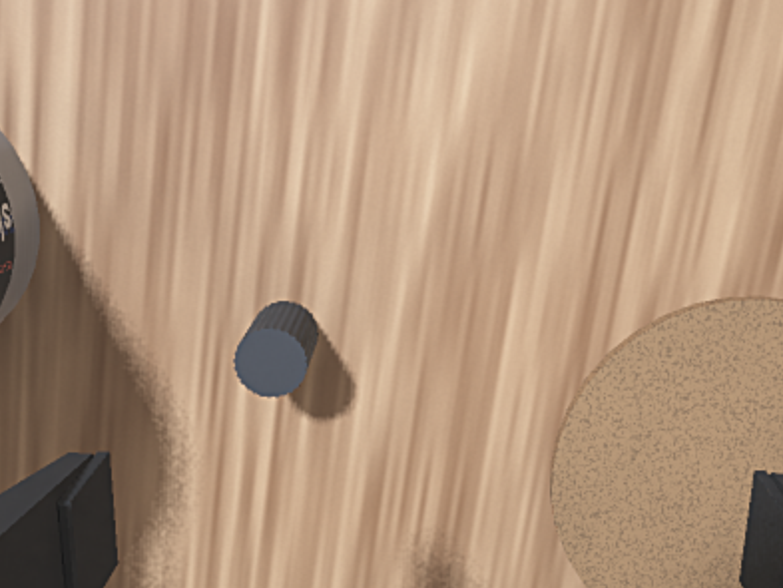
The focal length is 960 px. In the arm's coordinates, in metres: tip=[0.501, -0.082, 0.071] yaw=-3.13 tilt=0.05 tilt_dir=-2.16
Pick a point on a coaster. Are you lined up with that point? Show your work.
Coaster: pixel (700, 445)
Spot straight below the gripper: (425, 299)
Offset right in the picture ≈ 0.072 m
Offset up in the picture ≈ -0.037 m
Picture right, in the arm's axes = (cos(yaw), sin(yaw)) = (cos(-3.13), sin(-3.13)) = (-1.000, -0.012)
Picture up, in the arm's axes = (-sin(yaw), cos(yaw)) = (0.012, -1.000)
Move = offset right × picture right + offset up × picture up = 0.072 × (-1.000, -0.012) + (-0.037) × (0.012, -1.000) = (-0.072, 0.036) m
Target = tip + move = (0.501, -0.082) + (-0.072, 0.036) = (0.429, -0.046) m
Length of the move = √((-0.072)² + 0.036²) = 0.080 m
Lined up (within 0.02 m)? 0.080 ≥ 0.02, so no
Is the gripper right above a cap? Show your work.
Cap: pixel (275, 349)
Spot straight below the gripper: (425, 299)
Offset right in the picture ≈ -0.034 m
Offset up in the picture ≈ -0.007 m
Picture right, in the arm's axes = (cos(yaw), sin(yaw)) = (cos(-3.13), sin(-3.13)) = (-1.000, -0.012)
Picture up, in the arm's axes = (-sin(yaw), cos(yaw)) = (0.012, -1.000)
Move = offset right × picture right + offset up × picture up = -0.034 × (-1.000, -0.012) + (-0.007) × (0.012, -1.000) = (0.034, 0.007) m
Target = tip + move = (0.501, -0.082) + (0.034, 0.007) = (0.535, -0.075) m
Length of the move = √(0.034² + 0.007²) = 0.035 m
Lined up (within 0.02 m)? 0.035 ≥ 0.02, so no
